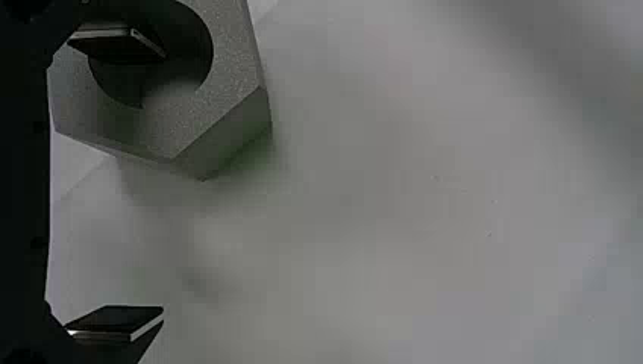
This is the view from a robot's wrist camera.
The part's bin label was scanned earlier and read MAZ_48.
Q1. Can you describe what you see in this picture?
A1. A grey six-sided object like a hex nut, with a round hole, sits on a pale surface, with one of my dark gripper fingers over or in its hole and the other off to the side.

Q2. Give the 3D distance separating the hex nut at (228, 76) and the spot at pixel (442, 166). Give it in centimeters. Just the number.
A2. 13.2

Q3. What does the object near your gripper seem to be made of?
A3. It looks like metal or hard plastic with a fine, speckled finish.

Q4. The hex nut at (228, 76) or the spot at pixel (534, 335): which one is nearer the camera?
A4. hex nut at (228, 76)

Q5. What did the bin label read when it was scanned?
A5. MAZ_48

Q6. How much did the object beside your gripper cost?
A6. I can't tell its price from the photo.

